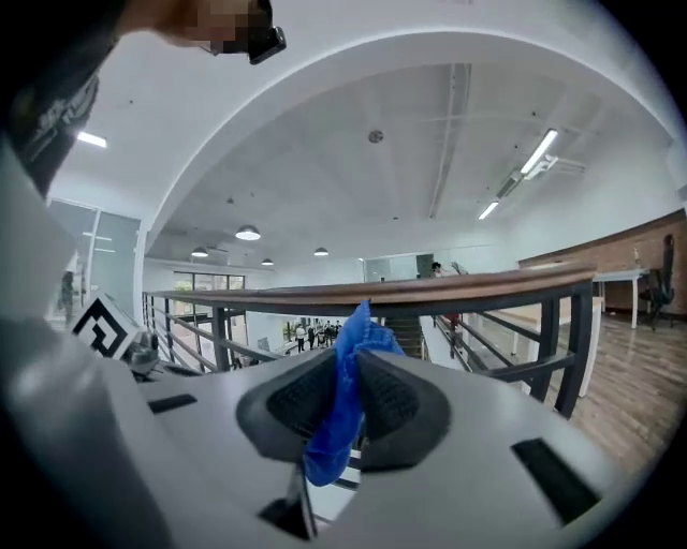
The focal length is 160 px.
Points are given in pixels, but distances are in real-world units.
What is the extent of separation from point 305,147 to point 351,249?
4.70 metres

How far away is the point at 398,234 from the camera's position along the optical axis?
6.23 metres

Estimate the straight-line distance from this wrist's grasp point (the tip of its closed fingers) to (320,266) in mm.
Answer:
7740

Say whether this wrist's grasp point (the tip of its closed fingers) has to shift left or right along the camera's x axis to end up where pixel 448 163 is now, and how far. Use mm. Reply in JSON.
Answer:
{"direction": "right", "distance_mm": 2202}

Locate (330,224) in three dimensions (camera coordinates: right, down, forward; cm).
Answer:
(-64.4, -182.4, 645.9)

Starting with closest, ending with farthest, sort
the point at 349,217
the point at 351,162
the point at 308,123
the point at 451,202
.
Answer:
1. the point at 308,123
2. the point at 351,162
3. the point at 451,202
4. the point at 349,217

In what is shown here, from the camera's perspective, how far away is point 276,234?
266.70 inches

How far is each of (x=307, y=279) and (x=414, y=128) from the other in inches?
284.21

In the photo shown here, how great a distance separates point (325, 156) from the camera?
2.93m

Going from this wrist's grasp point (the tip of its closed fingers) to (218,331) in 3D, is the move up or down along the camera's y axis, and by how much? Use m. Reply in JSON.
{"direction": "down", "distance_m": 0.239}

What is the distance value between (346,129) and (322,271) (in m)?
6.09

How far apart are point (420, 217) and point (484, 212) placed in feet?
7.95

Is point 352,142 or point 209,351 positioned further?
point 209,351

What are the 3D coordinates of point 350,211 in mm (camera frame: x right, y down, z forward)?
(165, -2027, 5513)

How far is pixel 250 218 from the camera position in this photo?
16.457 ft

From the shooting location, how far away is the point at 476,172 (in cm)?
291.0

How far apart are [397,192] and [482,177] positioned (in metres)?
2.34

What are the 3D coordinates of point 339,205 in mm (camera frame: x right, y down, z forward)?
(-197, -2074, 5037)

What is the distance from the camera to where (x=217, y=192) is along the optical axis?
3.29 meters

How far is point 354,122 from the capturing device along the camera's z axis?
7.107 feet

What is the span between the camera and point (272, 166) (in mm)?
3005

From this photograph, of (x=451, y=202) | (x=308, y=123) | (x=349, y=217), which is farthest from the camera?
(x=349, y=217)

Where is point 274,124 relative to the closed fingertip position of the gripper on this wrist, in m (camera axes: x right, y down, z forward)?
(-1.184, -2.459, 1.918)

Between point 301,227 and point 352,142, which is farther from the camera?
point 301,227

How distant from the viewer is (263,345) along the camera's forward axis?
306.07 inches

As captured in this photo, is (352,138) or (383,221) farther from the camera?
(383,221)

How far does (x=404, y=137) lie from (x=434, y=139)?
23.57 inches
